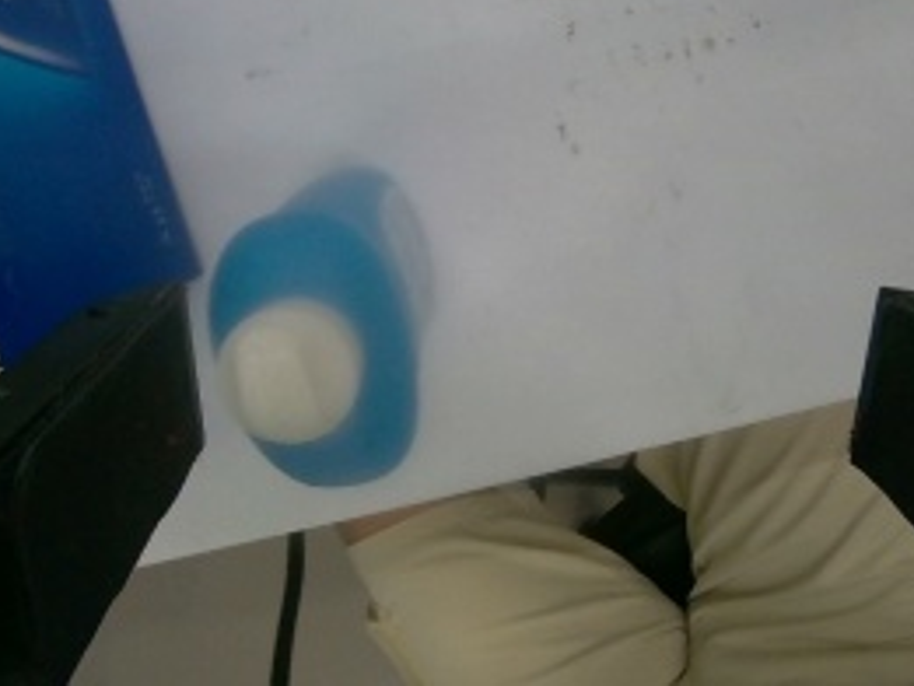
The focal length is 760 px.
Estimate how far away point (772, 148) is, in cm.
35.3
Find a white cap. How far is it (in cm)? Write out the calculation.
Pixel: (292, 362)
Edges: (236, 407), (355, 333)
Size in the image = √((355 - 236)² + (407 - 333)²) = 140 px
Physical size ≈ 3.1 cm
Depth = focal length · physical size / size in the image = 760 · 3.1 / 140 = 16.8 cm
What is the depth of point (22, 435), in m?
0.064
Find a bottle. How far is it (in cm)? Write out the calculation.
Pixel: (320, 267)
Edges: (211, 327), (418, 327)
Size in the image = 418 - 211 = 207 px
Physical size ≈ 5.5 cm
Depth = focal length · physical size / size in the image = 760 · 5.5 / 207 = 20.2 cm
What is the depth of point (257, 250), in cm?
19.7
